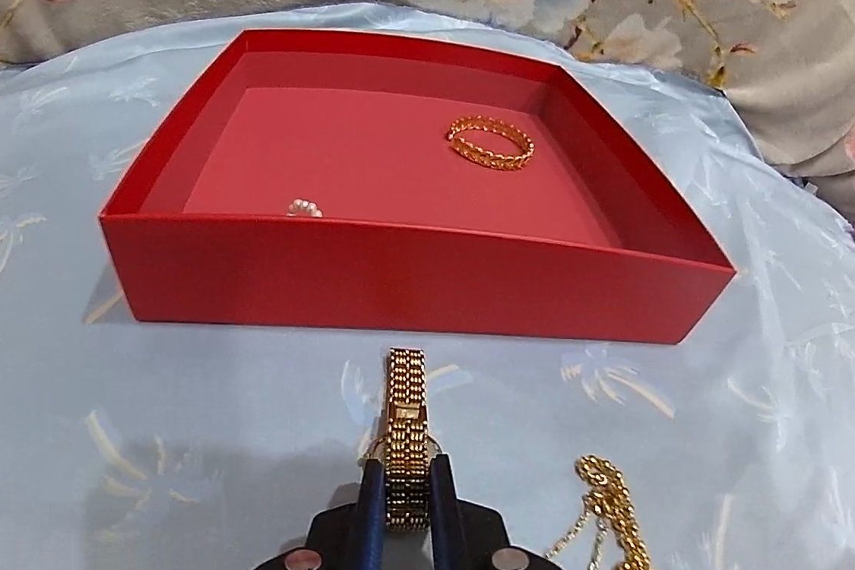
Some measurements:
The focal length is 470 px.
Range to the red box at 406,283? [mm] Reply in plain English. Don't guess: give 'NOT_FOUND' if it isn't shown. 154 mm.
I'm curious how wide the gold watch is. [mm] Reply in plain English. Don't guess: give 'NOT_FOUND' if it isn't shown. Looks like 15 mm.
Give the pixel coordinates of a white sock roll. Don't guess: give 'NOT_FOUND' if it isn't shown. NOT_FOUND
